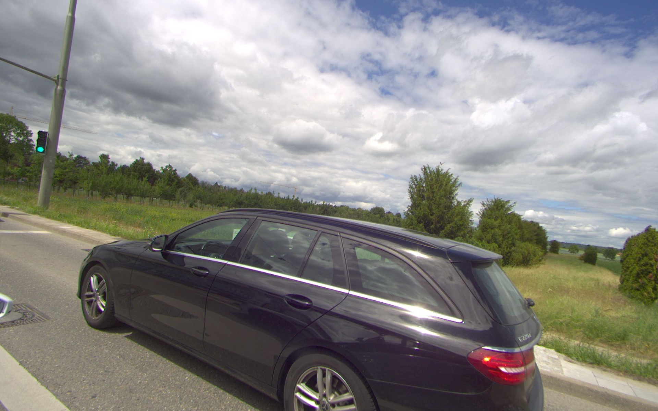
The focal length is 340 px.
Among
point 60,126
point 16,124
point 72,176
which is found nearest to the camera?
point 60,126

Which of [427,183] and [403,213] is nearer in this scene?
[427,183]

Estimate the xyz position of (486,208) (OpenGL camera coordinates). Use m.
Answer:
(13.66, 0.51, -29.67)

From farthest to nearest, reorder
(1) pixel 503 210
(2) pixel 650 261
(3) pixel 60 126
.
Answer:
(1) pixel 503 210, (2) pixel 650 261, (3) pixel 60 126

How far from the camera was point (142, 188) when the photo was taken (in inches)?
1935

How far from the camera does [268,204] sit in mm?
76877

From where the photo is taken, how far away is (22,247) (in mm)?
7275

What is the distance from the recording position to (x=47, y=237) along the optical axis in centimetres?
898

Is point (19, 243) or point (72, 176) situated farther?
point (72, 176)

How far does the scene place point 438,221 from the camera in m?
15.4

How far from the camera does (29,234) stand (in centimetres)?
915

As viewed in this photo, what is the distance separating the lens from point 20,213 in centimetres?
1272

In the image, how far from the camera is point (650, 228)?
16686mm

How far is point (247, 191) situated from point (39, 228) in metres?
66.4

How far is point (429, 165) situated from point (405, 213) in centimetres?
249

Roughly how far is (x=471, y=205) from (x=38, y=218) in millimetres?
17554

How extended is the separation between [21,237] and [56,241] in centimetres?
82

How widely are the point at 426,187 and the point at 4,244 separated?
1443 cm

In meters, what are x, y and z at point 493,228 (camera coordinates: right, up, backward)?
(12.80, -1.03, -26.54)

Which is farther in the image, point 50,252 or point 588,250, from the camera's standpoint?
point 588,250

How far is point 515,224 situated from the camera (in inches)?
1371

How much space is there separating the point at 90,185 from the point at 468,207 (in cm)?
4729

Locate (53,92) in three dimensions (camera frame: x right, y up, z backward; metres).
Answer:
(-11.22, 4.77, -13.70)
